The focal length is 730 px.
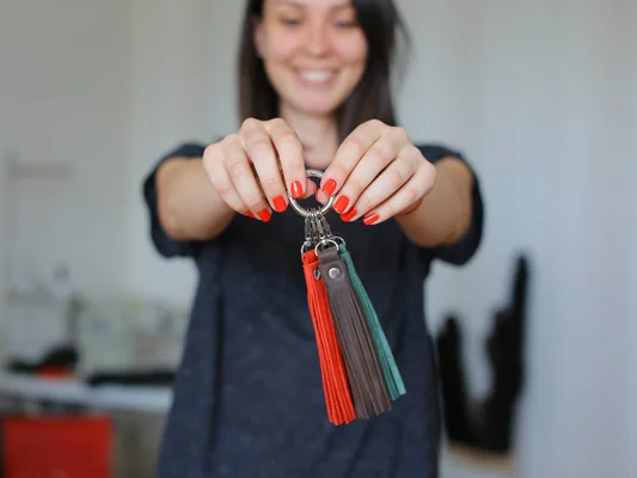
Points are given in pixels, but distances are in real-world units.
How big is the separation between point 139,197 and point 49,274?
1.64ft

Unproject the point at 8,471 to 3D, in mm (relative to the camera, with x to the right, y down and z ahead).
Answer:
(-659, 495, 1542)

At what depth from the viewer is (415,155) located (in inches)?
20.1

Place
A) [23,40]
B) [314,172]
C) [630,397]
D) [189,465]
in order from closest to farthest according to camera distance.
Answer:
[314,172]
[189,465]
[630,397]
[23,40]

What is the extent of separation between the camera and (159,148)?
2525 mm

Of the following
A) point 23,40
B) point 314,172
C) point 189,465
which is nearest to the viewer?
point 314,172

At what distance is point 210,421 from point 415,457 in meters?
0.22

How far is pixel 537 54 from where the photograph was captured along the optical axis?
1871 mm

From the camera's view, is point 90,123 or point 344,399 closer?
point 344,399

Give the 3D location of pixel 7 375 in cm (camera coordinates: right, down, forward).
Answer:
(-80, 35, 186)

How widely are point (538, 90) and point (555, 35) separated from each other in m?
0.14

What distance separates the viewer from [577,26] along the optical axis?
1805 mm

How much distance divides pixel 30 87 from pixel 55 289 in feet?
1.93

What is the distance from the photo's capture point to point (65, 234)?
225 centimetres

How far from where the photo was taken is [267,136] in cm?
50

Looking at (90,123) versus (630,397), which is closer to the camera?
(630,397)

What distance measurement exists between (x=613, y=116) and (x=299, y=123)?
1194 millimetres

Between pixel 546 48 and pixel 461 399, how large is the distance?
3.04ft

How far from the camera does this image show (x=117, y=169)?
248cm

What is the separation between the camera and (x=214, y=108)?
246cm

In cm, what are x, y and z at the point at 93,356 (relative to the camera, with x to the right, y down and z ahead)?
(-58, 30, 187)

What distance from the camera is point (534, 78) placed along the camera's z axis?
1.88 metres
